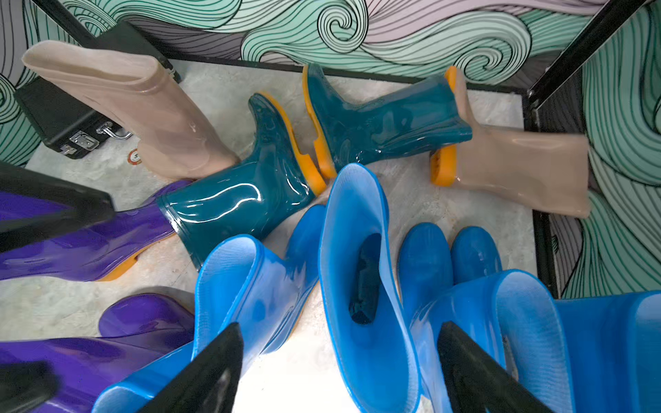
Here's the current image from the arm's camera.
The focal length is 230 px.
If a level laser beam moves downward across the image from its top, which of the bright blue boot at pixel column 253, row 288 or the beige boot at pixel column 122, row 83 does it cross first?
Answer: the beige boot
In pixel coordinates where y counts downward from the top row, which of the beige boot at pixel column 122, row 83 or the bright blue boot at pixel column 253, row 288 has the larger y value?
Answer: the bright blue boot
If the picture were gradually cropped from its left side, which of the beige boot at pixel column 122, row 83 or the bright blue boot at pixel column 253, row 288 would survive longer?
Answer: the bright blue boot
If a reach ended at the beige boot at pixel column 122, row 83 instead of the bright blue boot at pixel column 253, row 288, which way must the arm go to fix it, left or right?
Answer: right
